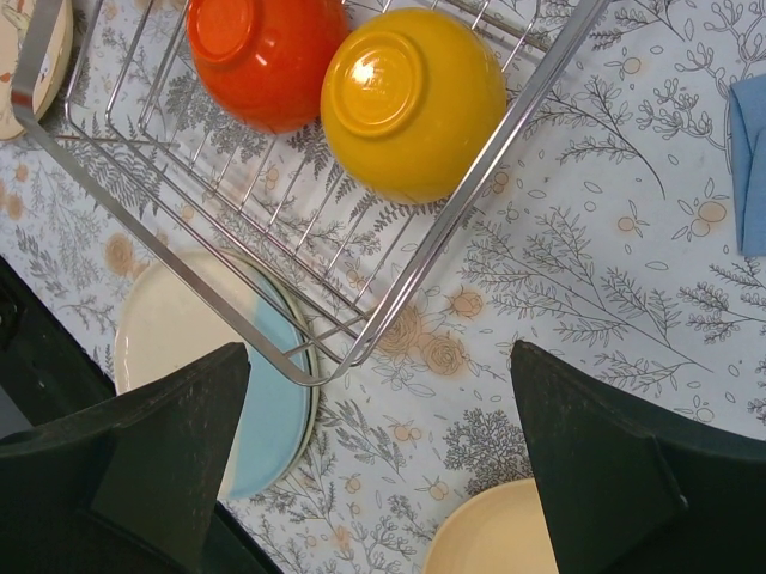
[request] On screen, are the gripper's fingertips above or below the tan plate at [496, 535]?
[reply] The gripper's fingertips appear above the tan plate at [496, 535] in the image.
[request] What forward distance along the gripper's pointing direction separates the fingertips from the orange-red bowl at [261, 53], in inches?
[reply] Still 8.0 in.
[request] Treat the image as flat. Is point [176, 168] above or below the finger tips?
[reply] Point [176, 168] appears above the finger tips in the image.
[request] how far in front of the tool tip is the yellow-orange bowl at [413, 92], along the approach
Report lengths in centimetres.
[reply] Estimated 14.0 cm.
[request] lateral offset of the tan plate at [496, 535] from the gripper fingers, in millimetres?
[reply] Estimate: 76 mm right.
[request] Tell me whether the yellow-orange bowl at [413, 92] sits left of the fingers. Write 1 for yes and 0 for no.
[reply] 0
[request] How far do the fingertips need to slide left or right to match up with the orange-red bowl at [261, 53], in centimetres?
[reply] About 7.1 cm left.
